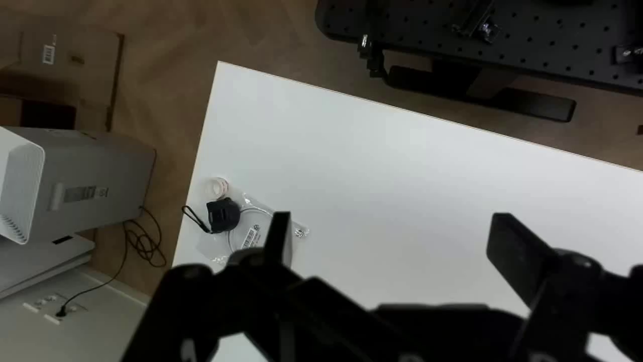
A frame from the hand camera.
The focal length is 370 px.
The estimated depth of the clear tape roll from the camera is 0.742 meters.
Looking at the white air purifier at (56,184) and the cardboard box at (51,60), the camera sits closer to the white air purifier.
